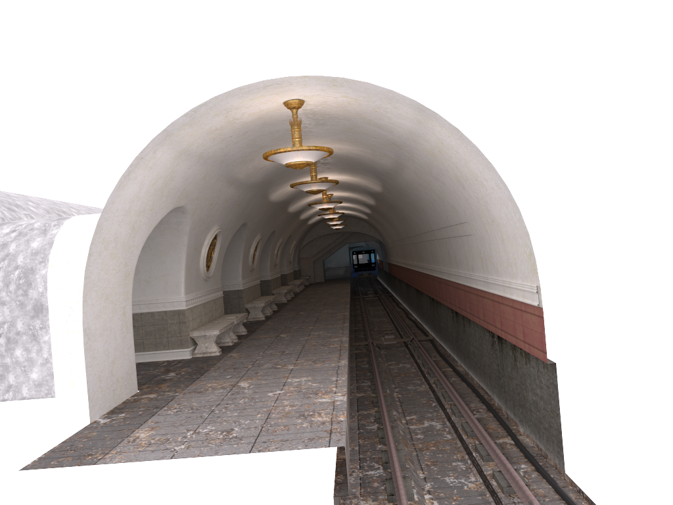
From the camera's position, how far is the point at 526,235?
23.3 feet

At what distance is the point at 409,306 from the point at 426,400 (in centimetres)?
1465

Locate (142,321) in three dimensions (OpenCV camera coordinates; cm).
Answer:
(-383, 136, 1151)

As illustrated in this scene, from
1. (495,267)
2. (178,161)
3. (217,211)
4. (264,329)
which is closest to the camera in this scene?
(178,161)

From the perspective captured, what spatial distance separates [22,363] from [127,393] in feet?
6.13

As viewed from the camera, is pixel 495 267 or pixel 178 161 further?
pixel 495 267

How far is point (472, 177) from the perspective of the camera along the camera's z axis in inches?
322

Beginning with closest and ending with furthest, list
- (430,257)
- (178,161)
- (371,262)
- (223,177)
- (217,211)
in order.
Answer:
(178,161) < (223,177) < (217,211) < (430,257) < (371,262)

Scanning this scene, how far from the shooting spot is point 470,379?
12.1 meters

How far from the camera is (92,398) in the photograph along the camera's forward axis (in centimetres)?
725

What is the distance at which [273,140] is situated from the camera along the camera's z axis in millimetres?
10452

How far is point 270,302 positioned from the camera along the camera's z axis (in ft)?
61.7

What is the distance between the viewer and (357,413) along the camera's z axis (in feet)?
33.8

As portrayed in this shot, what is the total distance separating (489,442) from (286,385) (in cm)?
287

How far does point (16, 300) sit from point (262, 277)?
14.8m

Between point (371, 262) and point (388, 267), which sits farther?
point (371, 262)

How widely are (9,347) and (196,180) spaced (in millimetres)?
3830

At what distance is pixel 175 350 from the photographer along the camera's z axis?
452 inches

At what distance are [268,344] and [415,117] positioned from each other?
655 cm

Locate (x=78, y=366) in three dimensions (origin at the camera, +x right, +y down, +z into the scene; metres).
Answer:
(-3.90, 1.72, 8.81)

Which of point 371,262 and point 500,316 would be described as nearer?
point 500,316

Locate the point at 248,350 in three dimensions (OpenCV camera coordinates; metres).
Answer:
(-1.78, 1.99, 11.81)

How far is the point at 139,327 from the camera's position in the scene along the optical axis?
453 inches
